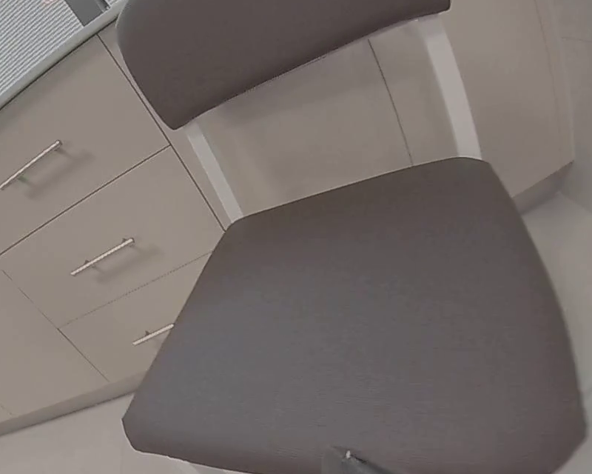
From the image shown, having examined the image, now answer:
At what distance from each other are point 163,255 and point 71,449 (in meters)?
0.656

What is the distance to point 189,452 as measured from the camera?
0.912 ft

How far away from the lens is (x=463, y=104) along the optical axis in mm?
453

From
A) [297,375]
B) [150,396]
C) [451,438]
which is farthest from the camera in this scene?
[150,396]

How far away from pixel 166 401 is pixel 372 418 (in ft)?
0.609

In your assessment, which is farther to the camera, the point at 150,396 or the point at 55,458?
the point at 55,458

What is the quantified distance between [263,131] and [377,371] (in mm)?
479

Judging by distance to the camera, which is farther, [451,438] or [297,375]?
[297,375]

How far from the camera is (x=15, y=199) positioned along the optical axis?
568mm

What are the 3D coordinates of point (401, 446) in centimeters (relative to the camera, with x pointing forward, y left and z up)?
(22.6, -7.2, -12.3)

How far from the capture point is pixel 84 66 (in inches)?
20.15

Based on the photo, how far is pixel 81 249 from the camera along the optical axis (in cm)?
65.6

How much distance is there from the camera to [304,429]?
256mm

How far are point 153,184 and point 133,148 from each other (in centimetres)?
7.5

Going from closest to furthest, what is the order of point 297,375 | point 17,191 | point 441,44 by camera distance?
1. point 297,375
2. point 441,44
3. point 17,191

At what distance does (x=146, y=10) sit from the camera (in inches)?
16.55

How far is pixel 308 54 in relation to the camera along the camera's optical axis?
450 mm

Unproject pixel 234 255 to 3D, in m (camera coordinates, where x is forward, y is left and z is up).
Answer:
(0.491, 0.077, -0.024)

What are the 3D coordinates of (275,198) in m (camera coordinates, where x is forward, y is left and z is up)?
(0.726, 0.036, 0.070)

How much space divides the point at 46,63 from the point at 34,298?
0.492 m

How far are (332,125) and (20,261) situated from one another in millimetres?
657

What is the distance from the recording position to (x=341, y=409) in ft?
0.854
